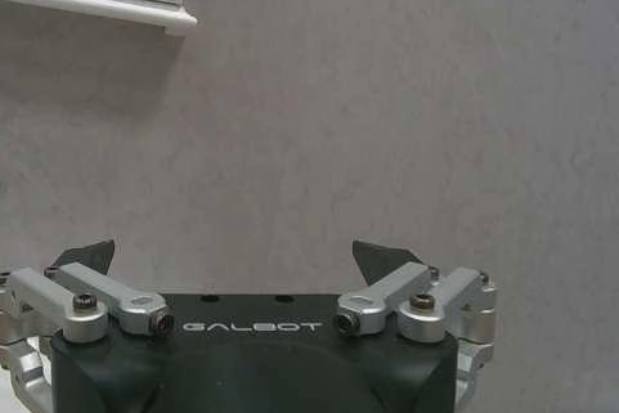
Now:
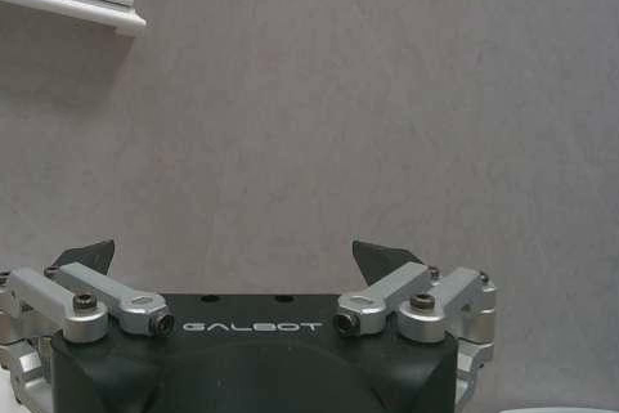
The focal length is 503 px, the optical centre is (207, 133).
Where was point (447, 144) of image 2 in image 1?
[524, 134]
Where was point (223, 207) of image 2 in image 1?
[283, 210]
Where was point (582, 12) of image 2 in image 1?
out of view
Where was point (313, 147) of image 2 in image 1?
[376, 142]
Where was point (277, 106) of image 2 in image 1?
[336, 101]
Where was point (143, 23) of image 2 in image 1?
[193, 22]
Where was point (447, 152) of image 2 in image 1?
[524, 142]
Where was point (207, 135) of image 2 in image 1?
[264, 135]
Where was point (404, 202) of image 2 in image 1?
[479, 198]
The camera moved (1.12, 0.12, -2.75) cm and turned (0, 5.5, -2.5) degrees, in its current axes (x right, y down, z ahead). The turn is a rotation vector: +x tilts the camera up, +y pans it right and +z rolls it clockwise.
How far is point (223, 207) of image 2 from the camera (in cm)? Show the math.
In image 1: (283, 210)
Lens distortion: small
With the camera's turn undone = (283, 210) rotated by (0, -5.5, 2.5) degrees = (231, 211)
Disparity in x = 231 - 223 = 8 px, too small to triangulate
Depth: about 76.7 cm
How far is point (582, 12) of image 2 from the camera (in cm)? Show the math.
In image 1: out of view, so can't triangulate
Depth: about 88.5 cm
